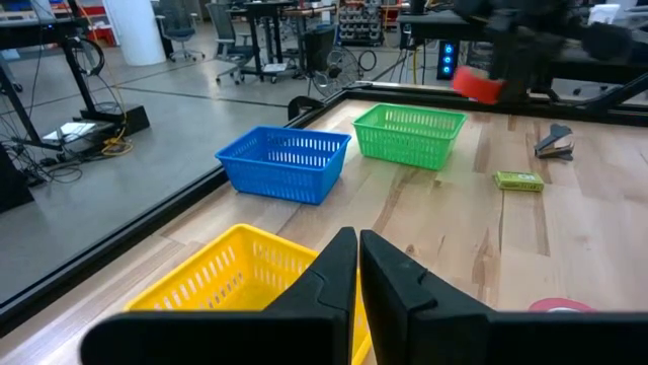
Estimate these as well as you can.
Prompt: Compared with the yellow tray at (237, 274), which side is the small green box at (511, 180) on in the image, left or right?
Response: Right.

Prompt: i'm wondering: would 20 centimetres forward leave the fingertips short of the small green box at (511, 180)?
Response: Yep.

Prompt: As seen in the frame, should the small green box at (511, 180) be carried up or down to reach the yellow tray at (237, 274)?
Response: Down.

